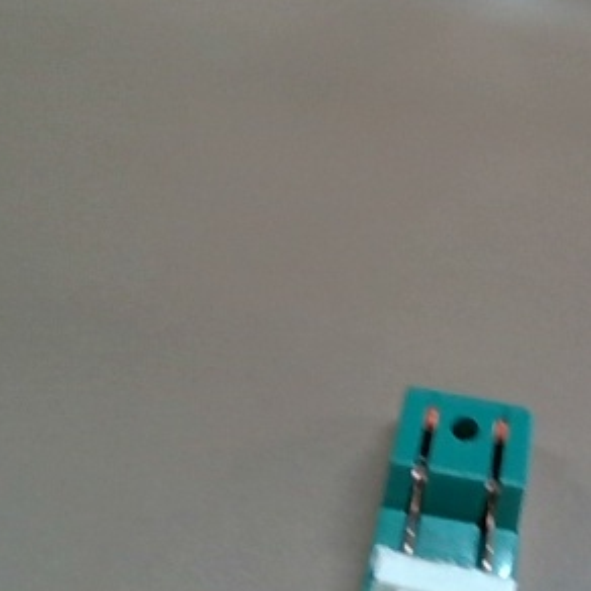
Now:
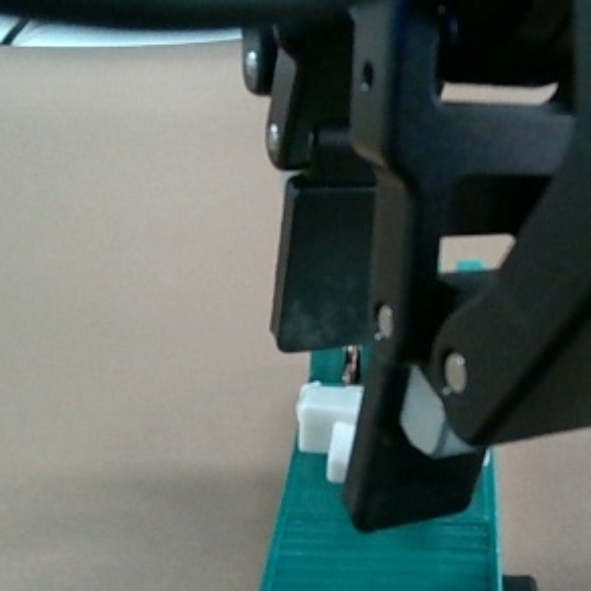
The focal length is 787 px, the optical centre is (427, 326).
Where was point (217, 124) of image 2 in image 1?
[302, 60]
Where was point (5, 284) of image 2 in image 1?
[118, 277]
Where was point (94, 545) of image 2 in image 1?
[212, 590]
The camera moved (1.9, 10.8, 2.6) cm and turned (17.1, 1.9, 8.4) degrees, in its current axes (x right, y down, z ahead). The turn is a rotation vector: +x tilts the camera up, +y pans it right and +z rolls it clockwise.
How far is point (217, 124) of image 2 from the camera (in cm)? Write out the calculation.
Match in image 1: (302, 60)
Lens distortion: small
Without the rotation = (302, 60) rotated by (-17.1, -1.9, -8.4) degrees = (263, 324)
Disparity in y = 324 - 124 = 200 px
Pixels from centre = 324 - 326 = -2 px
Depth = (focal length * move down - pixels from centre * move ahead) / disparity = (787 * 10.8 - (-2) * 2.6) / 200 = (8499.6 - (-5.2)) / 200 = 8504.8 / 200 = 42.5 cm
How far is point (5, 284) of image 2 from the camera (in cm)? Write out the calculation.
Match in image 1: (118, 277)
Lens distortion: small
Without the rotation = (118, 277) rotated by (-17.1, -1.9, -8.4) degrees = (89, 567)
Disparity in y = 567 - 284 = 283 px
Pixels from centre = 567 - 326 = 241 px
Depth = (focal length * move down - pixels from centre * move ahead) / disparity = (787 * 10.8 - 241 * 2.6) / 283 = (8499.6 - 626.6) / 283 = 7873 / 283 = 27.8 cm
